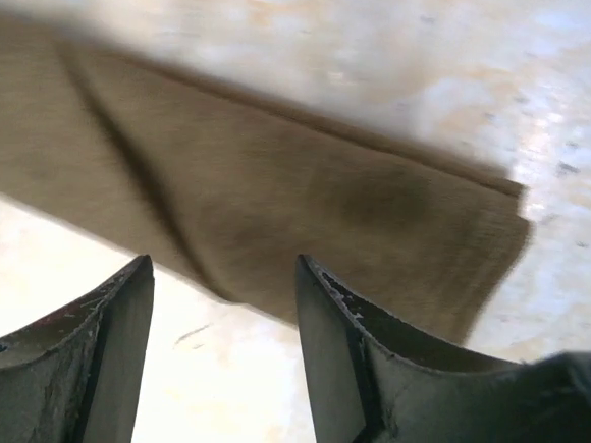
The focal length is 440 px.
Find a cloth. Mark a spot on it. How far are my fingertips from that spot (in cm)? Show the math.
Where the fingertips would meet: pixel (223, 262), depth ~ 14.9 cm
Cloth: pixel (224, 182), depth ~ 16.7 cm
Ahead = object depth - fingertip depth = 16.7 - 14.9 = 1.8 cm
Right of the fingertips ~ 0.0 cm
Down from the fingertips ~ -2.8 cm
Straight-line distance = sqrt(ahead**2 + right**2 + down**2) = sqrt(1.8**2 + 0.0**2 + (-2.8)**2) = 3.3 cm
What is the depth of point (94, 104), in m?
0.17
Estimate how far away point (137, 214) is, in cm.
17.8
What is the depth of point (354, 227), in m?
0.16
